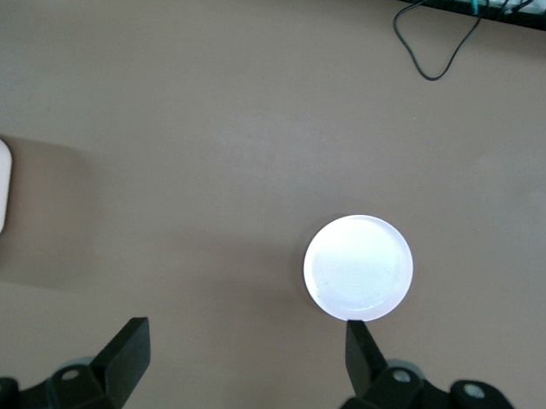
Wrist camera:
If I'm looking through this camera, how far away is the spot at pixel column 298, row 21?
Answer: 57.7 cm
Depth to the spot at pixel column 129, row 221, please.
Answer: 59.9 cm
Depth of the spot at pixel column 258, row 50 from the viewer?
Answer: 58.1 cm
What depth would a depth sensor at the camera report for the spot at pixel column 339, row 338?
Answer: 59.6 cm
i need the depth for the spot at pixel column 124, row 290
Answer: 60.4 cm
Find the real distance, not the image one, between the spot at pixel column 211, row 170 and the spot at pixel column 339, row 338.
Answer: 37.6 cm
